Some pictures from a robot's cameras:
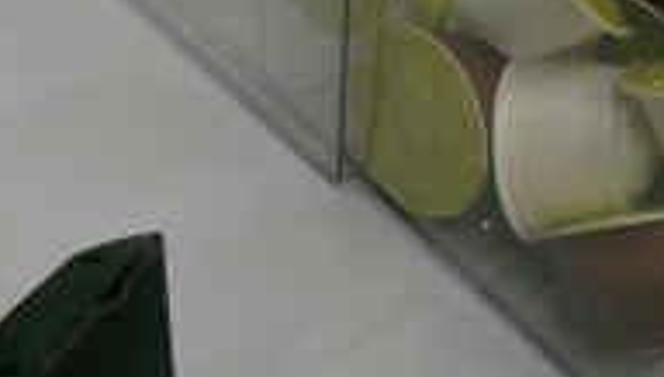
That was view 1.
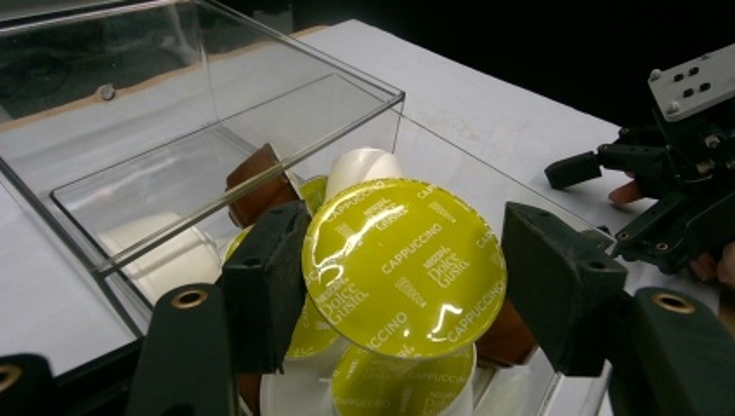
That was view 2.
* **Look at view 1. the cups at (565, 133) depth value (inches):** 9
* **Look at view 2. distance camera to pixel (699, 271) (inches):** 9
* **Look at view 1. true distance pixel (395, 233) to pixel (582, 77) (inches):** 4
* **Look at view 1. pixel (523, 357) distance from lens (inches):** 10
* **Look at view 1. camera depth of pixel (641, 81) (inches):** 8
